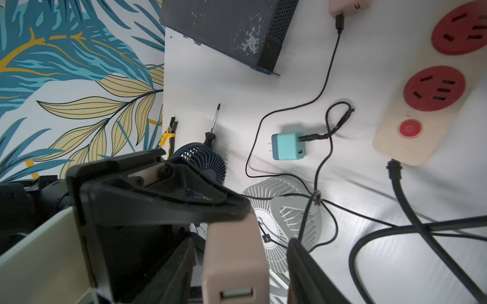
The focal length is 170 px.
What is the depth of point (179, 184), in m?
0.13
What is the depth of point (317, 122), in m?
0.26
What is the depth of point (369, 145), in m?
0.21
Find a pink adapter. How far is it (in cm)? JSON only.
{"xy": [231, 244], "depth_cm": 7.3}
